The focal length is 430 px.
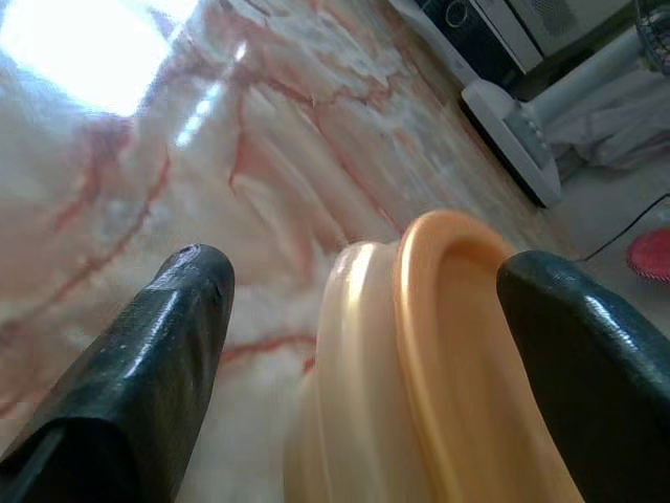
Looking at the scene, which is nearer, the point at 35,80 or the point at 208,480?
the point at 208,480

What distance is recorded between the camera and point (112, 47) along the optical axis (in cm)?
17.7

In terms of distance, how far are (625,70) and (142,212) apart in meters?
0.733

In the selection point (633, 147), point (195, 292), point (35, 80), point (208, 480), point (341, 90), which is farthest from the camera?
point (633, 147)

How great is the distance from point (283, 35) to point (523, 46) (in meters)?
0.733

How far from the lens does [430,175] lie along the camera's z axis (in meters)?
0.384

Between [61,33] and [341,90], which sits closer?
[61,33]

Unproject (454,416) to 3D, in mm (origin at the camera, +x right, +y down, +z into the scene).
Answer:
(23, 33, 84)

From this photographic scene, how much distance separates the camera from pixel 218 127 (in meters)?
0.199

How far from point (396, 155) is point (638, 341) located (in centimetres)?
29.9

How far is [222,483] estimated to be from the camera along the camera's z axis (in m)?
0.109

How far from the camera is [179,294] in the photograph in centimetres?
7.3

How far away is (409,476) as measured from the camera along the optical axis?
0.079 metres

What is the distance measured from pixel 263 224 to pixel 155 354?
126 millimetres

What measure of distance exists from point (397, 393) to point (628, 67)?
734 mm

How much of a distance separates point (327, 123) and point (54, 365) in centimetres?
22.6

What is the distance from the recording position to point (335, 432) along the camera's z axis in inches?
3.50

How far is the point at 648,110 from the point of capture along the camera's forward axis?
2.582ft

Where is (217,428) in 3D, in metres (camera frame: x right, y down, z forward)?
(-0.033, 0.048, 0.117)

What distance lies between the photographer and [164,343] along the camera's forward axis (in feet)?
0.207

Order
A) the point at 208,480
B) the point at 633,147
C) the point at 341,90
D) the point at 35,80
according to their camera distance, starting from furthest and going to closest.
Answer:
1. the point at 633,147
2. the point at 341,90
3. the point at 35,80
4. the point at 208,480

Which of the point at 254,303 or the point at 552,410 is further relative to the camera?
the point at 254,303

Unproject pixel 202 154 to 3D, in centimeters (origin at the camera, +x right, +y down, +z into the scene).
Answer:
(-5.8, -4.1, 18.0)
